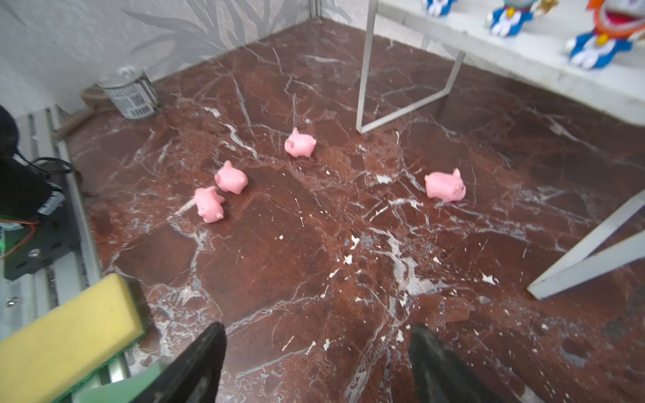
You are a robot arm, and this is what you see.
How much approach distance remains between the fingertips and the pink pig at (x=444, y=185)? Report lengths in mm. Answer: 193 millimetres more.
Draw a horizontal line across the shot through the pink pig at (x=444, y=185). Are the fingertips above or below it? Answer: In the shot, the fingertips are below the pink pig at (x=444, y=185).
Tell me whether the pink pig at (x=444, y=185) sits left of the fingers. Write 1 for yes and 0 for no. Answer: 0
